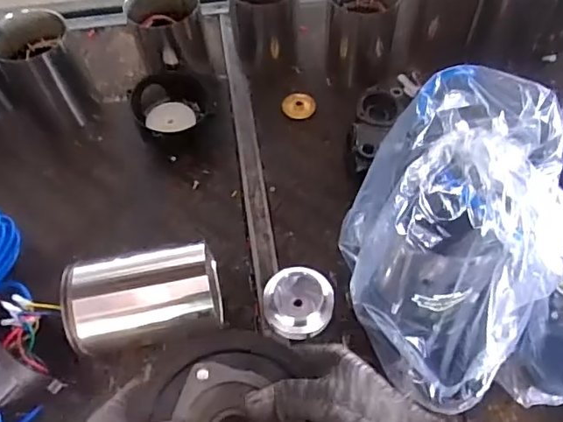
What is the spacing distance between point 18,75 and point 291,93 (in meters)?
0.449

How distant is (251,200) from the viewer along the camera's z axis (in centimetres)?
83.4

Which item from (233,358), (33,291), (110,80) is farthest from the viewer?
(110,80)

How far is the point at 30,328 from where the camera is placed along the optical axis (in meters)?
0.640

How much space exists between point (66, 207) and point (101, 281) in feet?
0.904

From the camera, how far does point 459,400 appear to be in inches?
22.14

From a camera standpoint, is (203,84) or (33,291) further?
(203,84)

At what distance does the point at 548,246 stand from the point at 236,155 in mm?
578

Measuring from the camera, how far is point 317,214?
81.3cm

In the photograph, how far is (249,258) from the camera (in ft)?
2.555

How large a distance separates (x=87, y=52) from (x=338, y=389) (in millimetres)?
893

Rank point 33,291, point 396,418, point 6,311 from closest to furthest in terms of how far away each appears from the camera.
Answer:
point 396,418
point 6,311
point 33,291

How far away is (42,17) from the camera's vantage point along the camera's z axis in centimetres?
86.9

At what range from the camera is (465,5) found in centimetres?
90.9

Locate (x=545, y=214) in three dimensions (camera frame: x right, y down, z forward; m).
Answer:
(0.192, 0.003, 0.377)

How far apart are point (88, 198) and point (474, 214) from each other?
0.659 m

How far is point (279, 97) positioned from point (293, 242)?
307 millimetres

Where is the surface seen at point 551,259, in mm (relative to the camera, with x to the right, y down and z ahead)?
(205, 37, 393)

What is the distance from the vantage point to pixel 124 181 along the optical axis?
0.881 meters

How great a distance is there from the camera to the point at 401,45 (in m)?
0.965

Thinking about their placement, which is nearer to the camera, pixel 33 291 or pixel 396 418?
pixel 396 418

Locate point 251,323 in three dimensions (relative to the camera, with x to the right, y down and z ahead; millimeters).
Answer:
(-41, 157, 734)

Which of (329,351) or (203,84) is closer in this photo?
(329,351)
